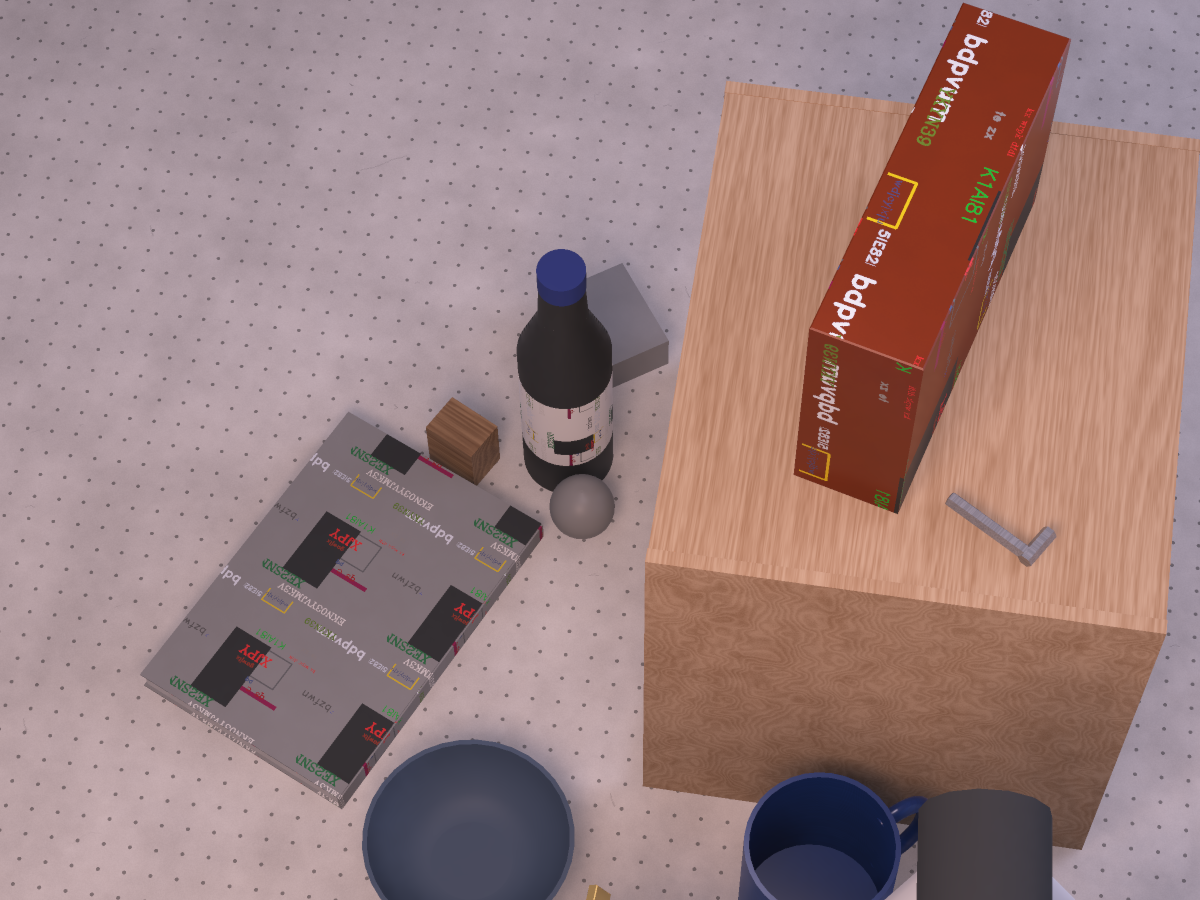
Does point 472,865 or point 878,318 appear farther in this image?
point 472,865

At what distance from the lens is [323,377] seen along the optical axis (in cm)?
192.9

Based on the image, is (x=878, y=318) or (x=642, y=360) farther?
(x=642, y=360)

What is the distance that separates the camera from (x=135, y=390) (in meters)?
1.925

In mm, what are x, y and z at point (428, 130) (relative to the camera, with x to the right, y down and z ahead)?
(-123, -228, 2026)

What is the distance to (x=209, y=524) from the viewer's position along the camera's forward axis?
1.876 m

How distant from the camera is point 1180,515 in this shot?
1.872 metres

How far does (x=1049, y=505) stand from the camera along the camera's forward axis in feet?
4.986

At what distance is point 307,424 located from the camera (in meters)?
1.912

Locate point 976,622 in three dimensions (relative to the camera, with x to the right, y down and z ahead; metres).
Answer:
(0.200, 0.092, 1.506)

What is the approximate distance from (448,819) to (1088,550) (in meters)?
0.476

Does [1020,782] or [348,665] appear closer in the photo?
[1020,782]

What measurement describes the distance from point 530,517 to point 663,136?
32.7cm

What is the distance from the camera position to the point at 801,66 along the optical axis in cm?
205.0

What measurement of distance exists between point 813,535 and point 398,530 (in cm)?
42.0

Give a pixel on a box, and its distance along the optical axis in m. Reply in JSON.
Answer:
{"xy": [927, 257], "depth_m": 1.414}

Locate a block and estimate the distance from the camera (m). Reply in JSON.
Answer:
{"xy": [463, 441], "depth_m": 1.853}

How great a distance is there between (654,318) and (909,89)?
28.2 centimetres

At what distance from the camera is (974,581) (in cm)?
149.9
